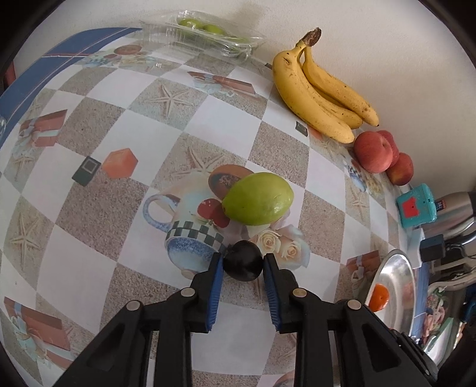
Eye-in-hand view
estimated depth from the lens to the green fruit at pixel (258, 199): 12.2 cm
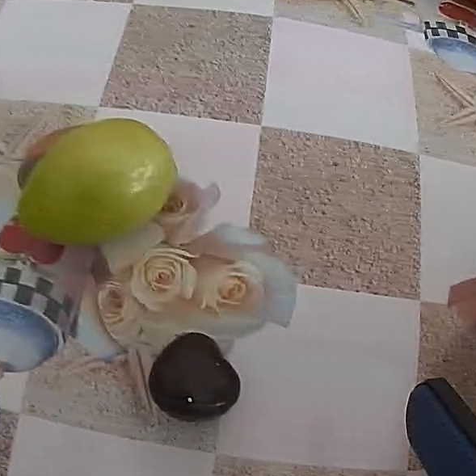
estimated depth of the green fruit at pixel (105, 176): 15.0 cm
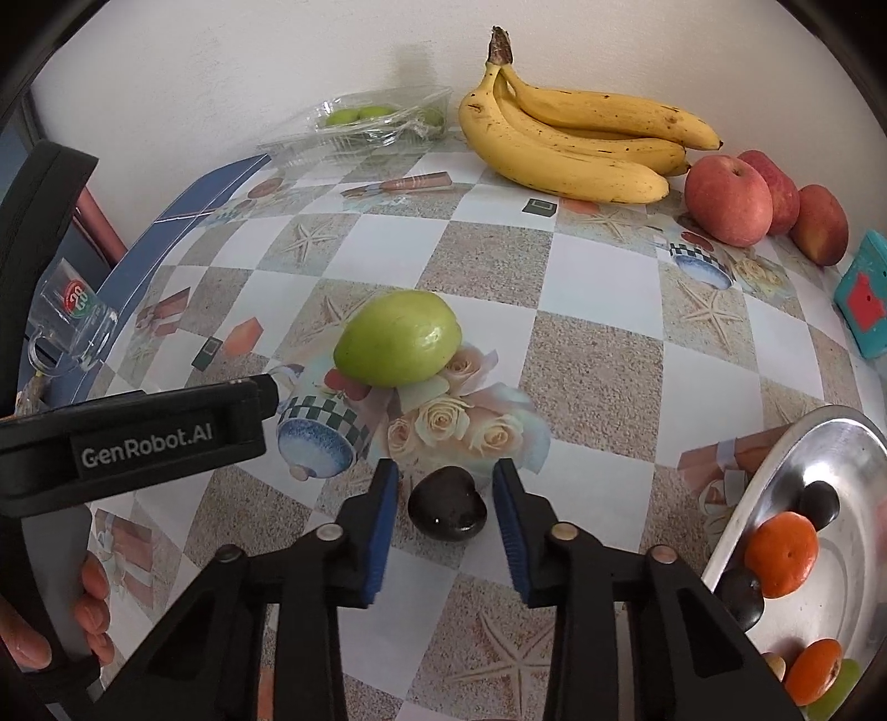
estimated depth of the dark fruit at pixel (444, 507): 10.9 cm
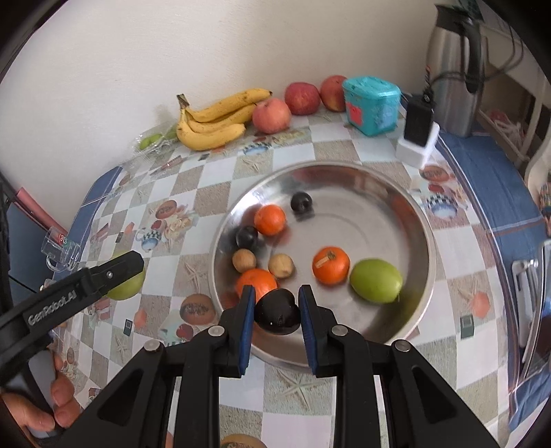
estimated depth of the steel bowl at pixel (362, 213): 23.7 cm
